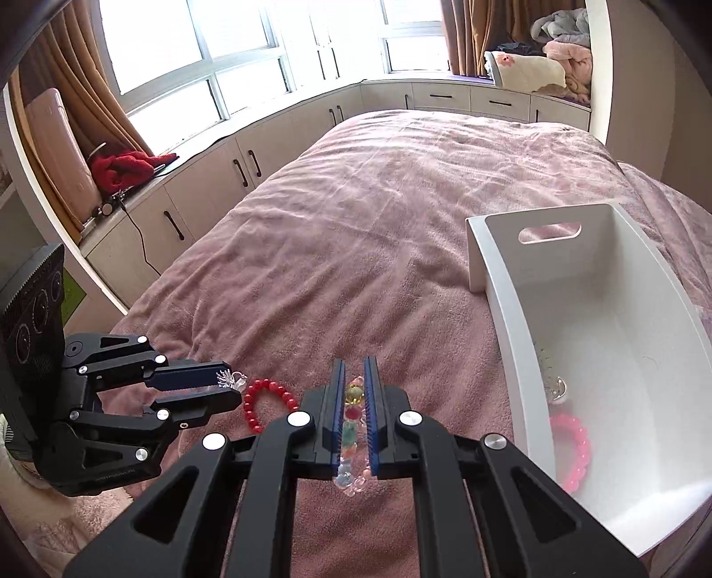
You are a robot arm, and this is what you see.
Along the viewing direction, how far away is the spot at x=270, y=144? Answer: about 1.035 metres
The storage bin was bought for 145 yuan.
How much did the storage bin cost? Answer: 145 yuan
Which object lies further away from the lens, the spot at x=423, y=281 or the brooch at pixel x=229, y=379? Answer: the spot at x=423, y=281
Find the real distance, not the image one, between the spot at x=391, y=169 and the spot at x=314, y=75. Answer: about 2.247 metres
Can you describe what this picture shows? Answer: Black robotic grippers are working with beaded bracelets on a bed with a pink blanket, next to a white bin holding a few pieces of jewellery, in a room with windows and low cabinets.
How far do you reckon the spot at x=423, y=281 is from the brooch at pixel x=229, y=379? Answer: about 0.229 metres
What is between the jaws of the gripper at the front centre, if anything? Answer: A multicoloured beaded bracelet is between its jaws.
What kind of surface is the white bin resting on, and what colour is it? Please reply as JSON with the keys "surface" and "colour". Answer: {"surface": "bed covered with a soft blanket", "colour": "dusty pink"}
